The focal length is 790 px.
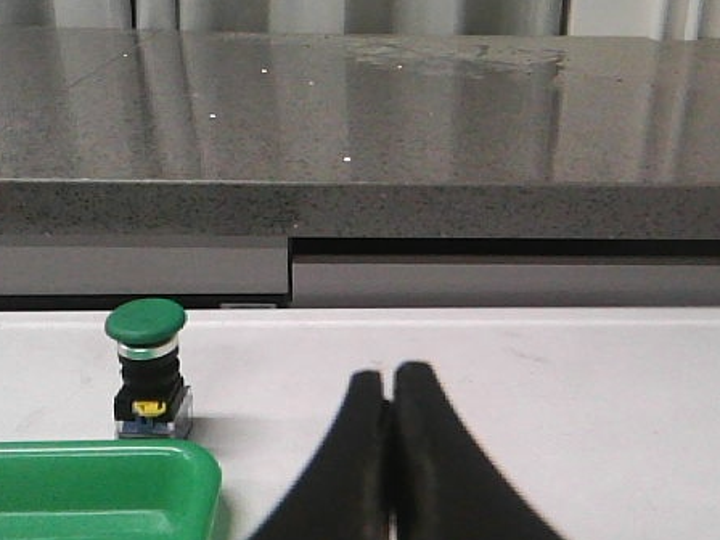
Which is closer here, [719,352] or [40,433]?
[40,433]

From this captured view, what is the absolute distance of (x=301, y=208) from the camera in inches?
20.73

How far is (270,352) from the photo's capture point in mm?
519

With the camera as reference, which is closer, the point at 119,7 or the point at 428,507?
the point at 428,507

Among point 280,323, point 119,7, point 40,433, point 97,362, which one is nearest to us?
point 40,433

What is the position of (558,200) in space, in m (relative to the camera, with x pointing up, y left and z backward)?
(0.047, -0.133, -0.526)

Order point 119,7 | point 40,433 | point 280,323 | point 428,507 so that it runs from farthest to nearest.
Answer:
point 119,7 → point 280,323 → point 40,433 → point 428,507

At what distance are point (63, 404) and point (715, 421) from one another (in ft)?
1.224

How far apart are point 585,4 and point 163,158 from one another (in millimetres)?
733

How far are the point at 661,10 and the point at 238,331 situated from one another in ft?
2.650

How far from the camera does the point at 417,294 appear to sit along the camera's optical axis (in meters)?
0.574

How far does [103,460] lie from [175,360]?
5.7 cm

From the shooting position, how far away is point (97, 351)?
20.46 inches

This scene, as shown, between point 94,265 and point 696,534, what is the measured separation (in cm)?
40.6

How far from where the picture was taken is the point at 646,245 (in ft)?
1.850

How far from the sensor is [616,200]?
0.526 meters

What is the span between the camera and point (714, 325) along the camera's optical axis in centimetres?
55.6

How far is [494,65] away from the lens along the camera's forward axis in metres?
0.883

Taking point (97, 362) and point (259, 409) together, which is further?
point (97, 362)

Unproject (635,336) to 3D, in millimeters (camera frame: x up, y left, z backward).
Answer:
(-45, -188, -541)

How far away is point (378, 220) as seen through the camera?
531 mm

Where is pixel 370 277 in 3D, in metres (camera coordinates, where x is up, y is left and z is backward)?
(-0.005, -0.008, -0.568)

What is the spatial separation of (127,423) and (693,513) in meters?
0.281
